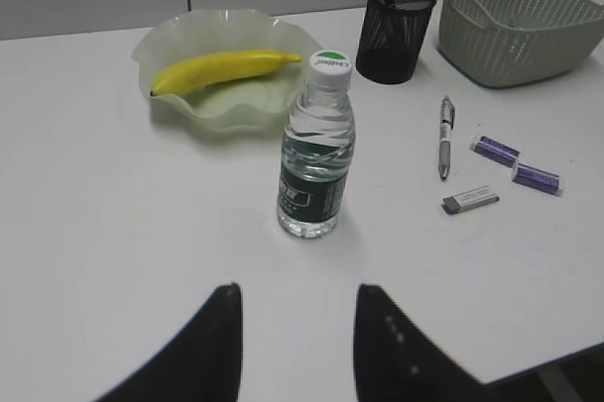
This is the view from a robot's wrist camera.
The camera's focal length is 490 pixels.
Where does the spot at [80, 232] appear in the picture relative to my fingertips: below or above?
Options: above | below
above
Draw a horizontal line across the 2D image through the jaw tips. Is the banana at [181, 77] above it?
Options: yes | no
yes
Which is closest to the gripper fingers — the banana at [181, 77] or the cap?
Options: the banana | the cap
the cap
